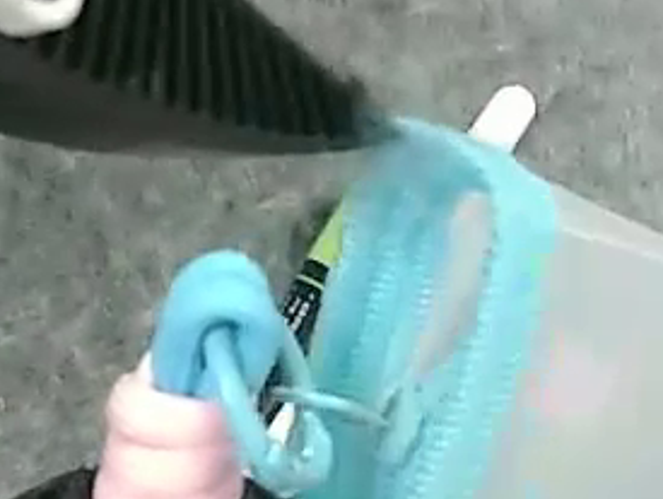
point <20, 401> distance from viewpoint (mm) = 251
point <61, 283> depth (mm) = 257
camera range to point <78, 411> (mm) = 254
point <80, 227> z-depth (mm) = 260
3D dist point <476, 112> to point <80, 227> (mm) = 109
